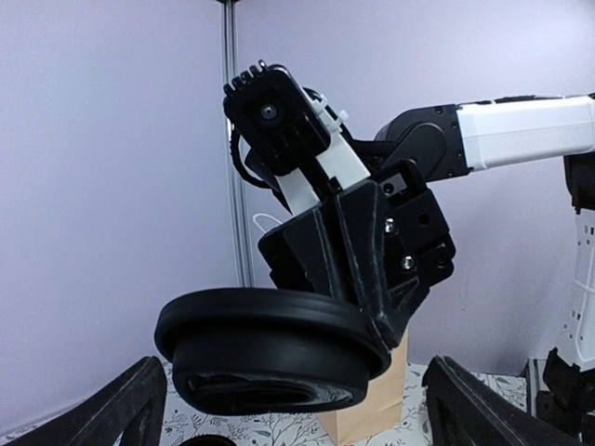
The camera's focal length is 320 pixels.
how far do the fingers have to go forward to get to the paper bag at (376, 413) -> 168 millimeters.
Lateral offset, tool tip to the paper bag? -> 118 millimeters right.
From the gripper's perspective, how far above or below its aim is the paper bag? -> 336 millimeters down.
